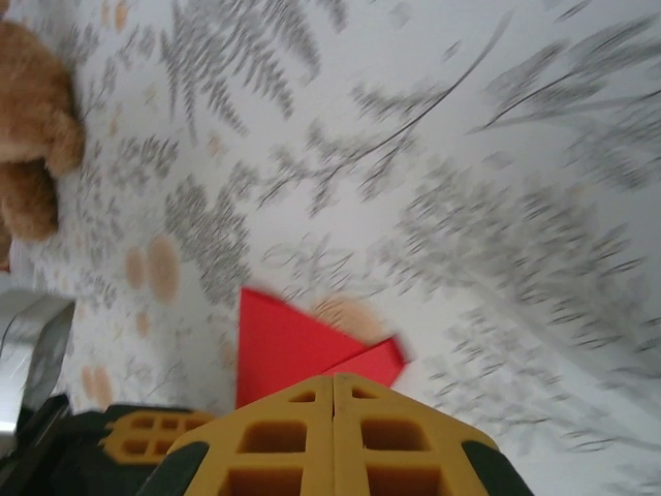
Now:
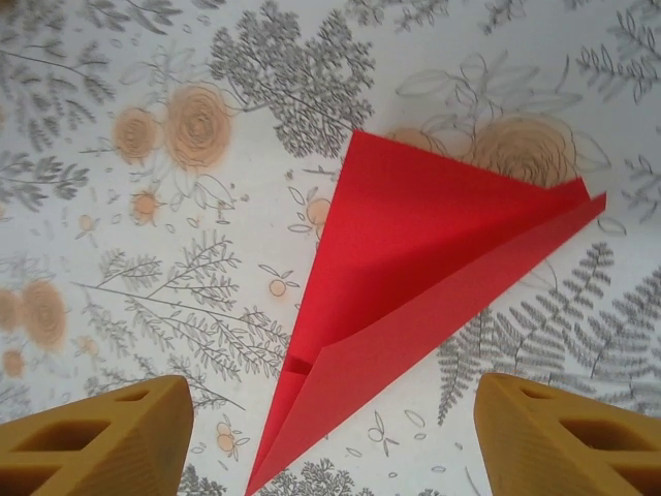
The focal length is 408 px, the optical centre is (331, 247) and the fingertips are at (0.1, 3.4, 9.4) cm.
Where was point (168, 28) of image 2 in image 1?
[145, 190]
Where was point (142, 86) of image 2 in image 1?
[135, 231]
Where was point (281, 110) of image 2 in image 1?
[201, 264]
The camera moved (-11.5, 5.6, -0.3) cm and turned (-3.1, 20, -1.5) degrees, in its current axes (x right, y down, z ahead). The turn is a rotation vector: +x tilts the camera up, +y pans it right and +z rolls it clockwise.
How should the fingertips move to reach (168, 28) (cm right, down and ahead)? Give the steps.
In image 1: (145, 190)
Lens distortion: small
Without the rotation = (145, 190) rotated by (3.1, -20, 1.5) degrees = (-71, 139)
Disparity in x = -71 - 168 = -239 px
Pixels from centre = -71 - 331 = -402 px
Depth = (focal length * move right - pixels from centre * move ahead) / disparity = (408 * (-11.5) - (-402) * (-0.3)) / (-239) = (-4692 - 120.6) / (-239) = -4812.6 / (-239) = 20.1 cm
Right of the camera = (x - centre x) * depth / focal length = (168 - 331) * 20.1 / 408 = -8.0 cm
Down from the camera = (y - centre y) * depth / focal length = (28 - 247) * 20.1 / 408 = -10.8 cm
From the fingertips = (right, down, depth) - fingertips = (-8.0, -10.8, 20.1) - (0.1, 3.4, 9.4) = (-8.1, -14.2, 10.7) cm
Between the fingers? no
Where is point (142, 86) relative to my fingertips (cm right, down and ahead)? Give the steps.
In image 1: (135, 231)
Lens distortion: small
Without the rotation = (135, 231) rotated by (3.1, -20, 1.5) degrees = (-87, 192)
Disparity in x = -87 - 142 = -229 px
Pixels from centre = -87 - 331 = -418 px
Depth = (focal length * move right - pixels from centre * move ahead) / disparity = (408 * (-11.5) - (-418) * (-0.3)) / (-229) = (-4692 - 125.4) / (-229) = -4817.4 / (-229) = 21.0 cm
Right of the camera = (x - centre x) * depth / focal length = (142 - 331) * 21.0 / 408 = -9.7 cm
Down from the camera = (y - centre y) * depth / focal length = (86 - 247) * 21.0 / 408 = -8.3 cm
From the fingertips = (right, down, depth) - fingertips = (-9.7, -8.3, 21.0) - (0.1, 3.4, 9.4) = (-9.8, -11.7, 11.6) cm
Between the fingers? no
